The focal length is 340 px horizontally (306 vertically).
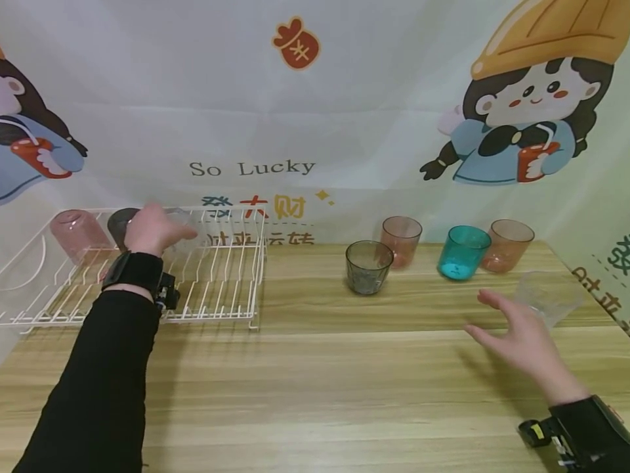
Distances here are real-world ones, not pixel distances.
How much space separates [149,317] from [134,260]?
0.078 meters

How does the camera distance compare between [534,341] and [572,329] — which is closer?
[534,341]

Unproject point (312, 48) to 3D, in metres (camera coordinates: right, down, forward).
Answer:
(-0.003, -0.270, 0.437)

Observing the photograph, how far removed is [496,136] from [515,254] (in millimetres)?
253

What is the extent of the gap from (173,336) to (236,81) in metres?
0.450

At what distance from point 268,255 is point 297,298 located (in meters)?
0.144

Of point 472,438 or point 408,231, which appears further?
point 408,231

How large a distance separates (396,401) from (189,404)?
0.945ft

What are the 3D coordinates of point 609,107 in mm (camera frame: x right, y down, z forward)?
(459, -224, 537)

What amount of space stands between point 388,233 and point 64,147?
58.9 cm

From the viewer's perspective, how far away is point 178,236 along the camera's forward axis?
1.681 feet

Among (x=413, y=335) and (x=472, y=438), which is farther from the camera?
(x=413, y=335)

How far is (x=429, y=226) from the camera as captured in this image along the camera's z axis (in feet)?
2.380

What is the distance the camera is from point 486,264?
71.5cm

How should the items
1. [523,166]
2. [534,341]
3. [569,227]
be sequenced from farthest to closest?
[569,227] > [523,166] > [534,341]

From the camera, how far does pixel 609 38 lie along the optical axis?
1.516 feet

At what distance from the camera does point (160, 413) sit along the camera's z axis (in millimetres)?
463

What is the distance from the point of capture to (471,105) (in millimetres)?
505

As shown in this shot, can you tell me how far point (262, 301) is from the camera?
620mm

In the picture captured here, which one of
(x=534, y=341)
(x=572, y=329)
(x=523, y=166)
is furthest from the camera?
(x=523, y=166)

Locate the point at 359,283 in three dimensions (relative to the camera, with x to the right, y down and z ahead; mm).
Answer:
(80, 94, 613)

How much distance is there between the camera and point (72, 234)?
61.5cm

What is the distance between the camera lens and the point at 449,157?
57.8 centimetres
